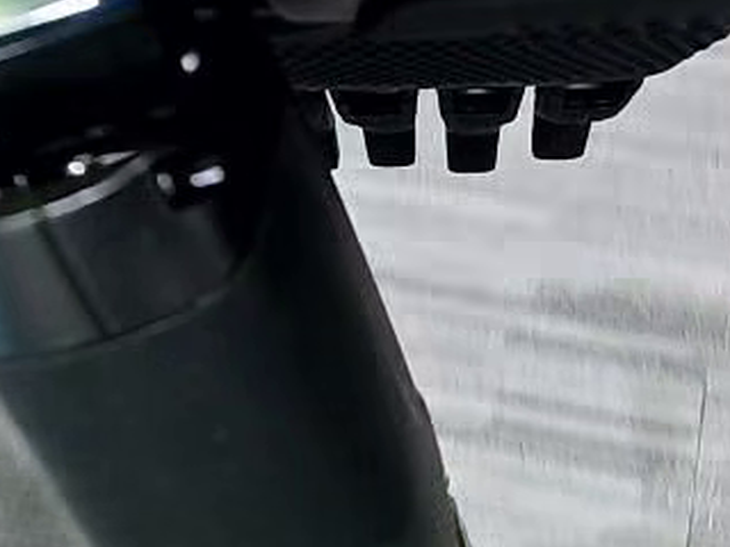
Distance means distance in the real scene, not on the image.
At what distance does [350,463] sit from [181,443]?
17 millimetres

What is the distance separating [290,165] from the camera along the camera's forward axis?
6.4 cm

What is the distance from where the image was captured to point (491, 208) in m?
0.684

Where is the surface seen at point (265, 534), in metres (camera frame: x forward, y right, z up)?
(0.068, -0.010, -0.026)

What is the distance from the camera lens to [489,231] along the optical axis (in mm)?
676

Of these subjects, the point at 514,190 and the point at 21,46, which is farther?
the point at 514,190

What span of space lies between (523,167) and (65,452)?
66.9cm

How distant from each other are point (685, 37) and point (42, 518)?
692 mm

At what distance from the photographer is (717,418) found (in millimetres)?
596

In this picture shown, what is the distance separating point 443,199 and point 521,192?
79 mm

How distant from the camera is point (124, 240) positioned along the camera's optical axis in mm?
55

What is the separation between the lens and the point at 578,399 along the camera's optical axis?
61.5 cm

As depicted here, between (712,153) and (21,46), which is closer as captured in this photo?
(21,46)

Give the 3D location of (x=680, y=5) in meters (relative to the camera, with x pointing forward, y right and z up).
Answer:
(0.061, 0.029, 0.024)

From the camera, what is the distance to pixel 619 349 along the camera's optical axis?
625 mm

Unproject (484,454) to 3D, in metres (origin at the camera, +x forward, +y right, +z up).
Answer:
(0.610, 0.110, -0.166)

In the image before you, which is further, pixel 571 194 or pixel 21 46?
pixel 571 194

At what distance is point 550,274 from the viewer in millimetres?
656

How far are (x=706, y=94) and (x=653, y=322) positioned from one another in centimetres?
25.8

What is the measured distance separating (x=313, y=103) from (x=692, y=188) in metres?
0.651

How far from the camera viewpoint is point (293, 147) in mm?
65
